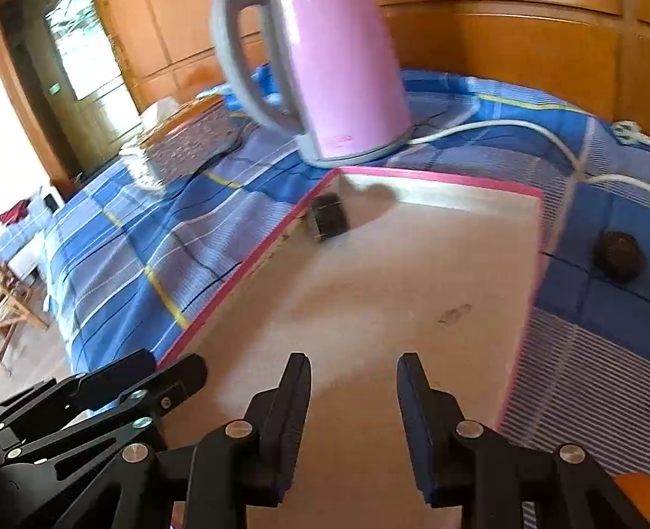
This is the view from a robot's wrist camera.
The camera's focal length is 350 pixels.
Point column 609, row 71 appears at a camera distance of 26.7 cm.
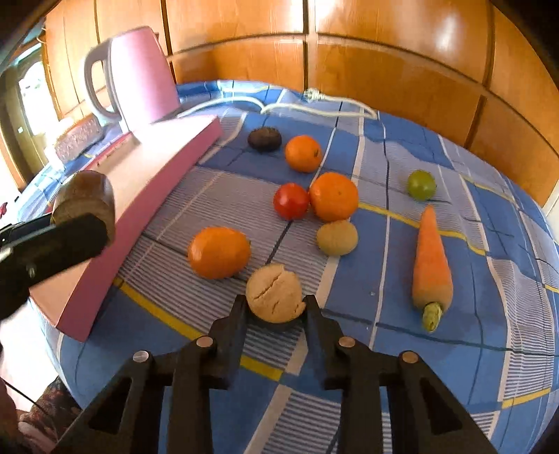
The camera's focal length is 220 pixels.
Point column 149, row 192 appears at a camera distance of 15.9 cm.
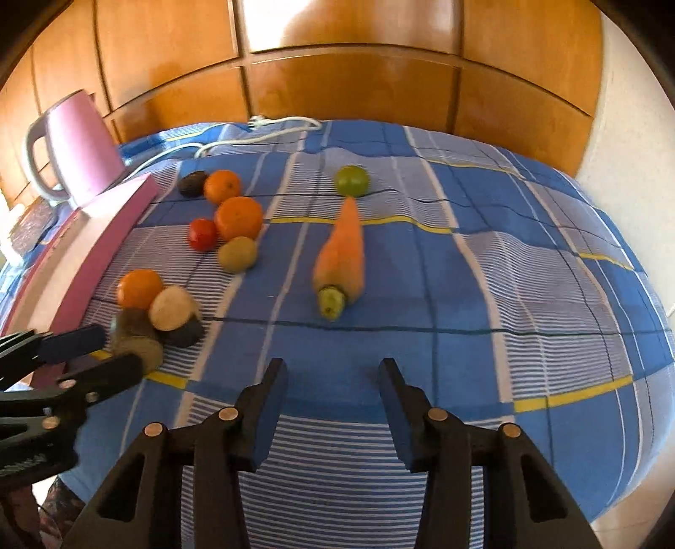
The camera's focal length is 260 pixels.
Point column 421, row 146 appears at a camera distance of 32.9 cm.
